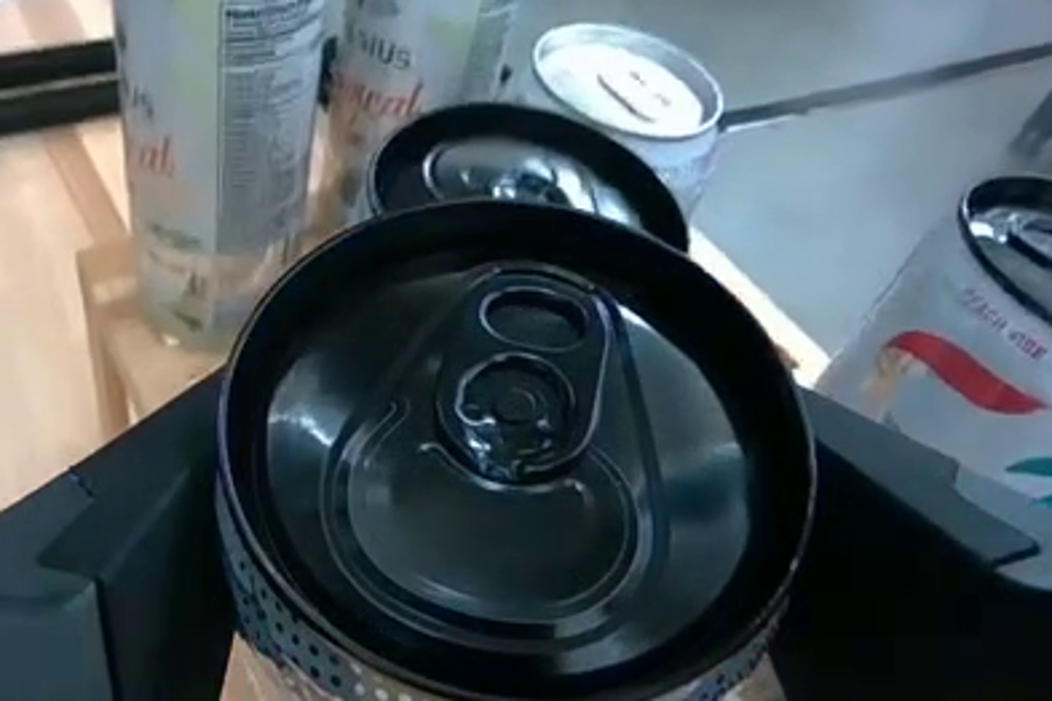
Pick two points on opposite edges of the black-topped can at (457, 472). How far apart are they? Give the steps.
True span ≈ 5.5 cm
Edge pixels: (220, 472), (812, 472)
Span in the image = 812 − 220 = 592 px
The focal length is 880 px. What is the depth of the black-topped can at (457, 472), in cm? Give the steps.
Distance from the camera = focal length × true span / span in the image = 880 × 5.5 / 592 = 8.2 cm
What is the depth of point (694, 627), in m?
0.075
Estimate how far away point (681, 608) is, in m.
0.076
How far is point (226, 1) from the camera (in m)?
0.210
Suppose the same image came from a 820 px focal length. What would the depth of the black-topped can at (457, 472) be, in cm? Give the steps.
Distance from the camera = focal length × true span / span in the image = 820 × 5.5 / 592 = 7.6 cm
